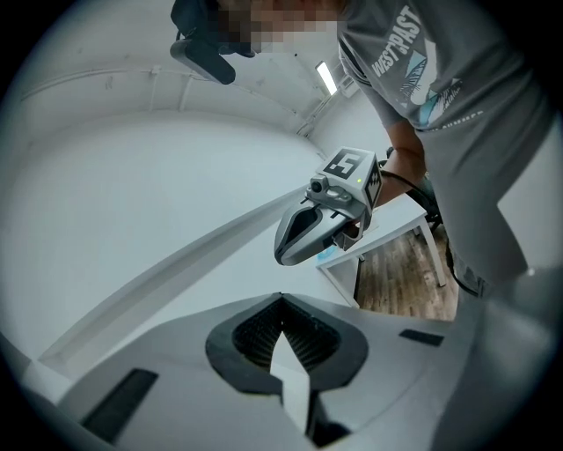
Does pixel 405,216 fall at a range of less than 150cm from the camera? yes
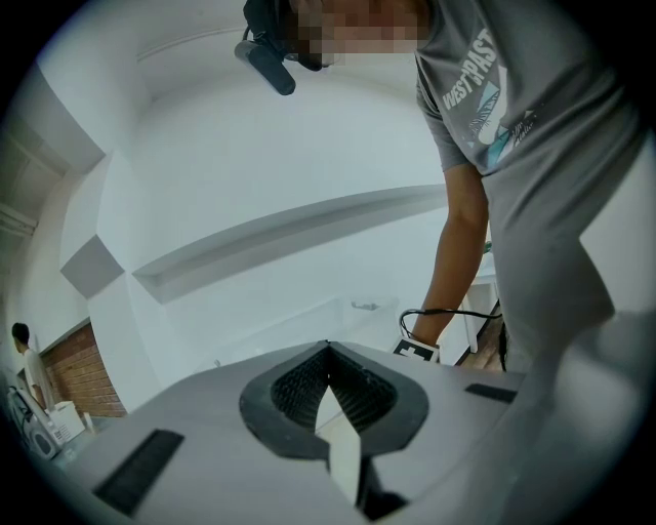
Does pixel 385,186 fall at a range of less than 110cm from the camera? yes
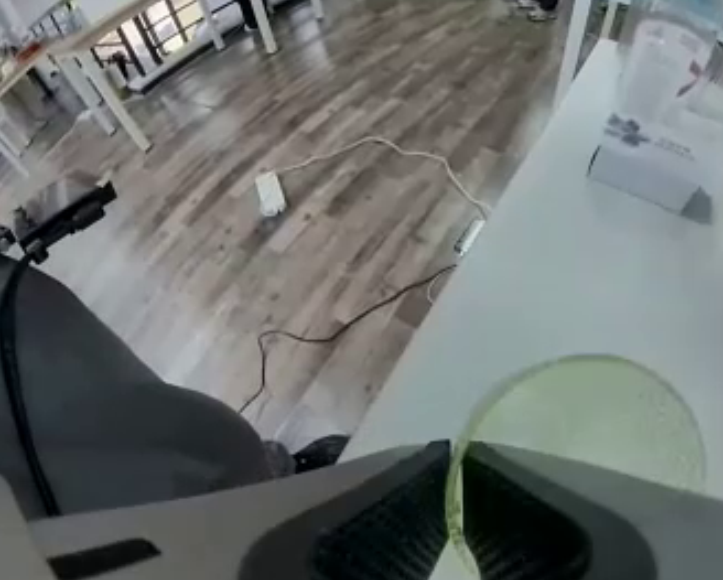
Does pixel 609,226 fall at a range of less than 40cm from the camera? yes
